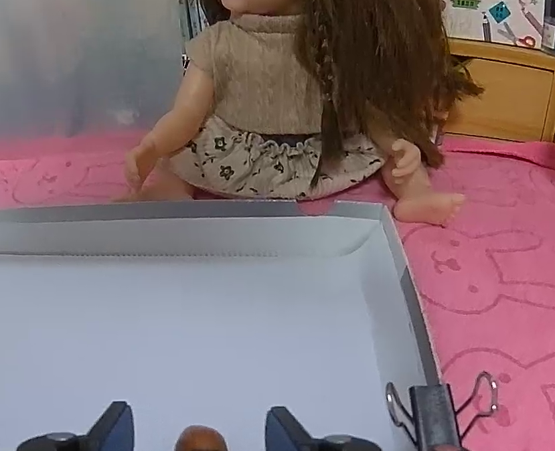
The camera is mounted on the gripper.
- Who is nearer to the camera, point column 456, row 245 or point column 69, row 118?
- point column 456, row 245
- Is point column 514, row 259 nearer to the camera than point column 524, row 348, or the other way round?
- point column 524, row 348
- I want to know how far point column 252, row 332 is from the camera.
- 22.9 centimetres
